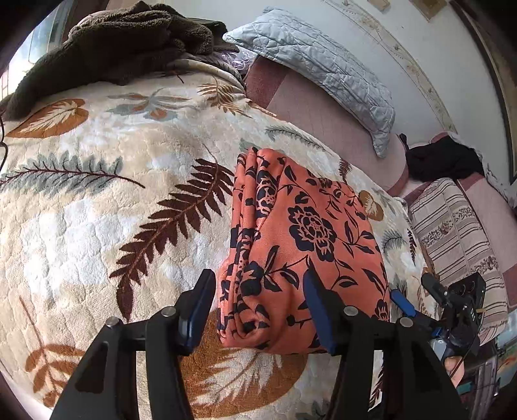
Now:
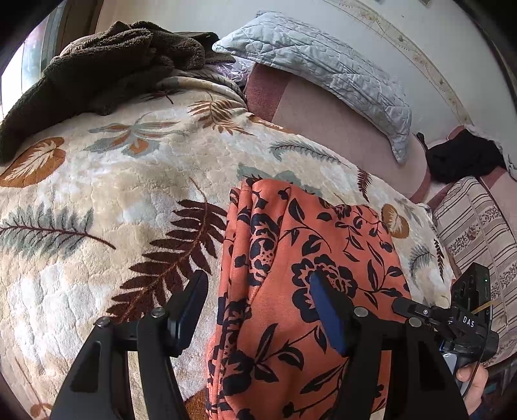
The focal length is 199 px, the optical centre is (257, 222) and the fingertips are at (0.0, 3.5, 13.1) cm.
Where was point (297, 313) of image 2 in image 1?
[293, 242]
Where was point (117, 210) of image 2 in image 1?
[147, 159]
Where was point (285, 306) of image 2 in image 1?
[284, 235]
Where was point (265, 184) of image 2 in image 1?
[267, 151]
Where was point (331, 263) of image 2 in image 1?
[316, 214]
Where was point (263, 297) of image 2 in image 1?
[268, 225]
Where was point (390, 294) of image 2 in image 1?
[363, 250]
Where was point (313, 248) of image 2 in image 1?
[303, 200]
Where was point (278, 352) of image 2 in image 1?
[279, 269]
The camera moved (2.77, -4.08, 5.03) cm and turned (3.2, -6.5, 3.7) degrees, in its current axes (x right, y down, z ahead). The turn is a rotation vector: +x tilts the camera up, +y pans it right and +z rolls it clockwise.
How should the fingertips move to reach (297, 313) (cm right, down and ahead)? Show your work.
Match in image 1: (293, 242)
Lens distortion: too large to triangulate
Depth by eye ~ 13.3 cm
Right of the camera ~ 2.9 cm
Down from the camera ~ 6.7 cm
Offset = (right, down, depth) - fingertips = (2.9, 6.7, 13.3) - (0.0, 3.5, 13.1) = (2.9, 3.2, 0.2) cm
Between the fingers? no
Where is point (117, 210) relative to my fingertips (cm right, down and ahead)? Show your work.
Match in image 1: (147, 159)
Lens distortion: too large to triangulate
Depth by eye ~ 15.3 cm
Right of the camera ~ -13.2 cm
Down from the camera ~ -1.1 cm
Offset = (right, down, depth) - fingertips = (-13.2, -1.1, 15.3) - (0.0, 3.5, 13.1) = (-13.2, -4.6, 2.2) cm
Between the fingers? no
